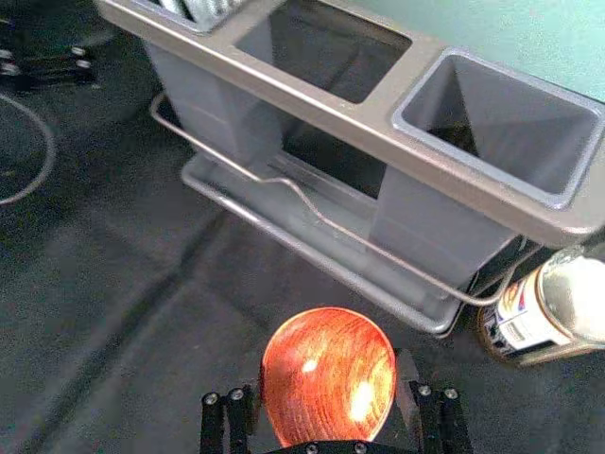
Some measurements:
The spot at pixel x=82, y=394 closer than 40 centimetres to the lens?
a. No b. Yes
b. Yes
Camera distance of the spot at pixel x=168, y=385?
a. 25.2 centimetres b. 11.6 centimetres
a. 25.2 centimetres
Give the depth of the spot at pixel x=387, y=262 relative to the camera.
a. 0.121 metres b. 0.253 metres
b. 0.253 metres
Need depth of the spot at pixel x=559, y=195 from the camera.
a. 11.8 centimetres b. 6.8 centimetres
a. 11.8 centimetres
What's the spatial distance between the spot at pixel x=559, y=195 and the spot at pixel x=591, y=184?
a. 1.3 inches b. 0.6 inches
b. 0.6 inches
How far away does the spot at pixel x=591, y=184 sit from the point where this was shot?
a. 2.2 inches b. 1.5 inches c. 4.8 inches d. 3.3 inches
c. 4.8 inches
